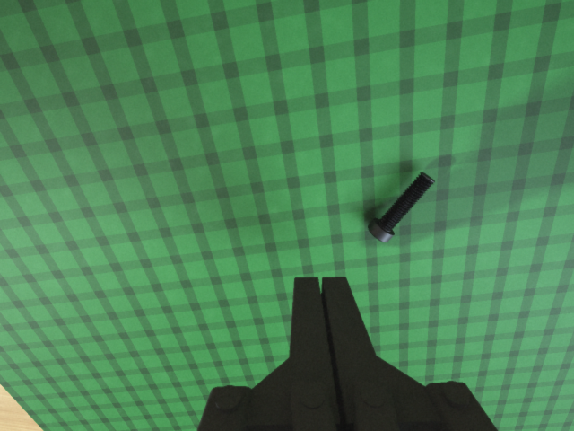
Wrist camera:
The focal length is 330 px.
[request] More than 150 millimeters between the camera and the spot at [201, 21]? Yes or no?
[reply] No
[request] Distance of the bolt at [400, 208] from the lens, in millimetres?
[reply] 95 millimeters
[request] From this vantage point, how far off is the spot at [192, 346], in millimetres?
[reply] 133 millimeters
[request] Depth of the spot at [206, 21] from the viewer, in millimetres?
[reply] 78 millimeters
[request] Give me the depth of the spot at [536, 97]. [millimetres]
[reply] 85 millimeters
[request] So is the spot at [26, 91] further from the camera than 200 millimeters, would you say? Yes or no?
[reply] No
